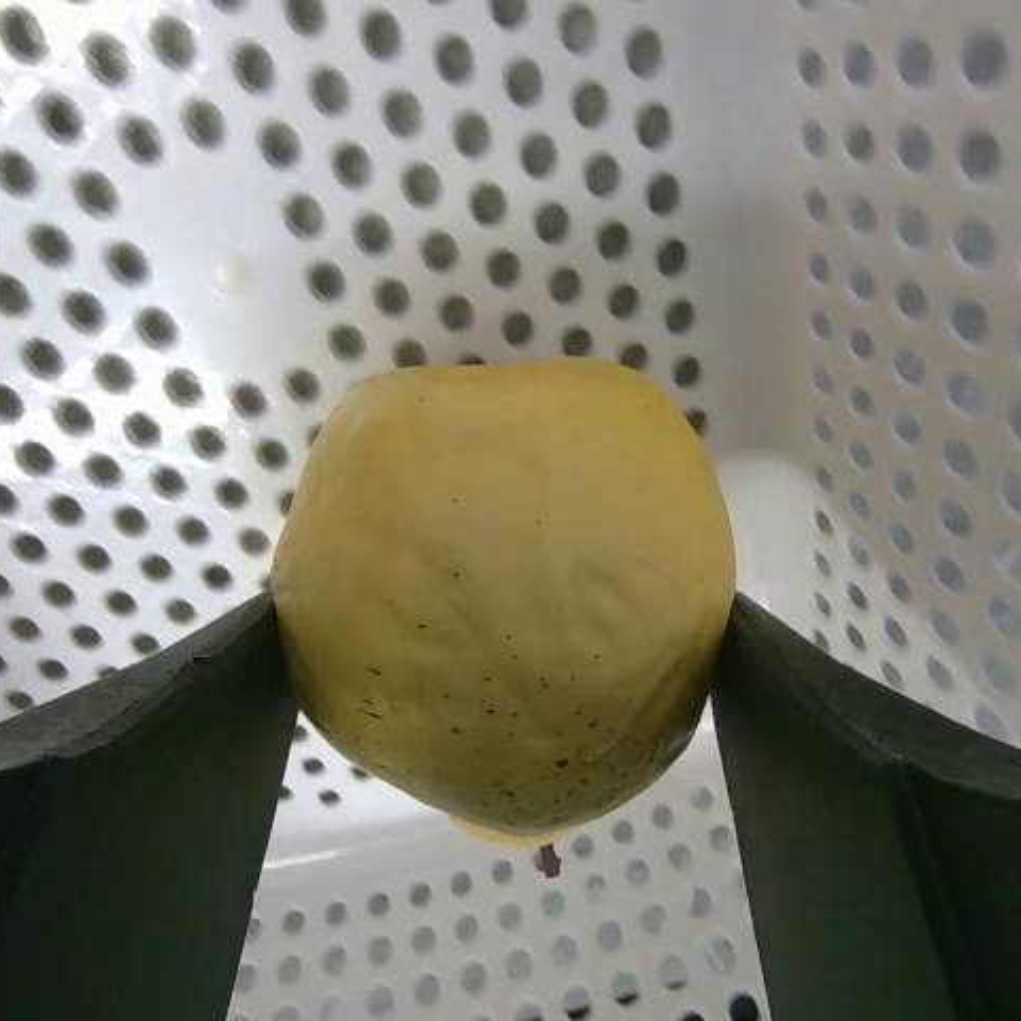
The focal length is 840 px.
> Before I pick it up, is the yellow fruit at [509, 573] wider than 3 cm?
Yes
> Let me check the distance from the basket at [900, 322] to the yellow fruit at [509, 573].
7.7 cm
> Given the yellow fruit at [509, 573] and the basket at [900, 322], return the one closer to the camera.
The yellow fruit
